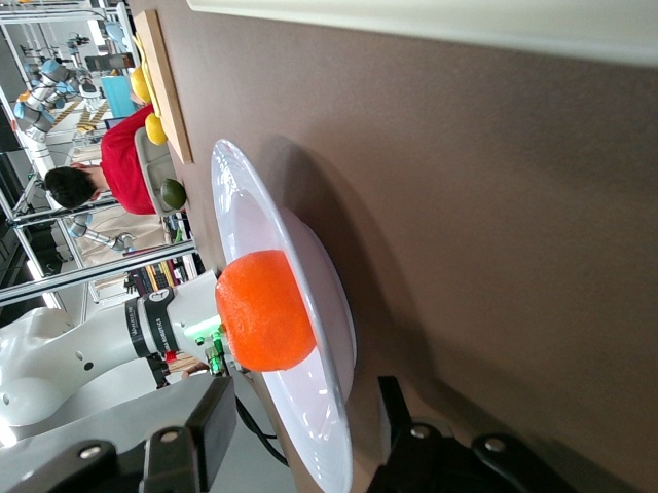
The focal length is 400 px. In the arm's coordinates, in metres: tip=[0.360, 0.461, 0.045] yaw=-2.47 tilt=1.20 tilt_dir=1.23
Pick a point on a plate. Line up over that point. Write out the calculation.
Plate: pixel (309, 392)
Going straight down, the gripper lands at: (344, 376)
Offset right in the picture ≈ -0.058 m
Offset up in the picture ≈ -0.093 m
Picture right, in the arm's axes = (cos(yaw), sin(yaw)) = (cos(-2.47), sin(-2.47)) = (-0.783, -0.622)
Picture up, in the arm's axes = (-sin(yaw), cos(yaw)) = (0.622, -0.783)
Move = offset right · picture right + offset up · picture up = -0.058 · (-0.783, -0.622) + (-0.093) · (0.622, -0.783) = (-0.012, 0.109) m
New position = tip + move = (0.360, 0.461) + (-0.012, 0.109) = (0.348, 0.570) m
Distance to move = √((-0.012)² + 0.109²) = 0.110 m
Lined up before moving (within 0.02 m)? 0.110 ≥ 0.02, so no
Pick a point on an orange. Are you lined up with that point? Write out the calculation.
Orange: pixel (261, 308)
Going straight down, the gripper lands at: (344, 376)
Offset right in the picture ≈ -0.056 m
Offset up in the picture ≈ -0.001 m
Picture right, in the arm's axes = (cos(yaw), sin(yaw)) = (cos(-2.47), sin(-2.47)) = (-0.783, -0.622)
Picture up, in the arm's axes = (-sin(yaw), cos(yaw)) = (0.622, -0.783)
Move = offset right · picture right + offset up · picture up = -0.056 · (-0.783, -0.622) + (-0.001) · (0.622, -0.783) = (0.043, 0.036) m
New position = tip + move = (0.360, 0.461) + (0.043, 0.036) = (0.403, 0.497) m
Distance to move = √(0.043² + 0.036²) = 0.056 m
Lined up (within 0.02 m)? 0.056 ≥ 0.02, so no
